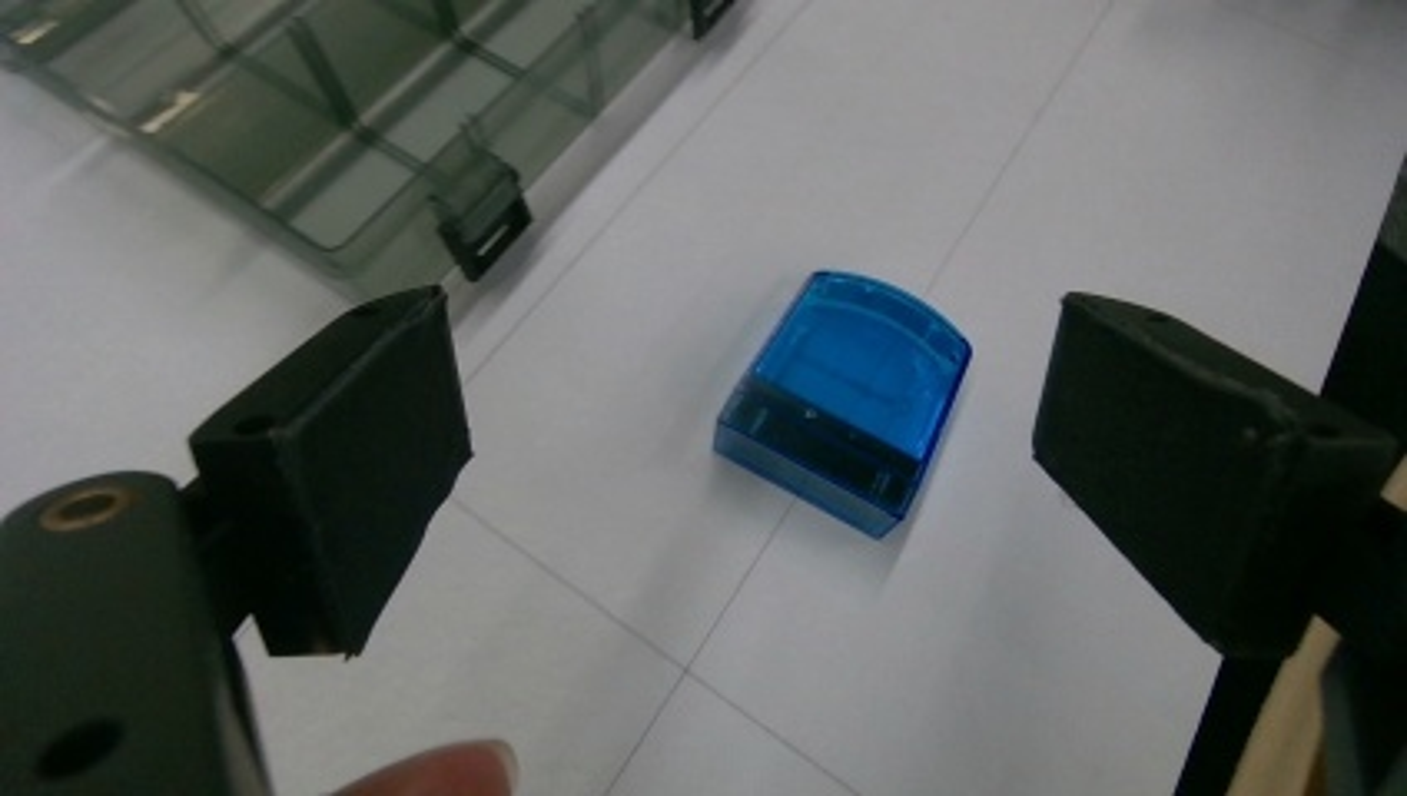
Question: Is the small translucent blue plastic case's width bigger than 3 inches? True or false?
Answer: False

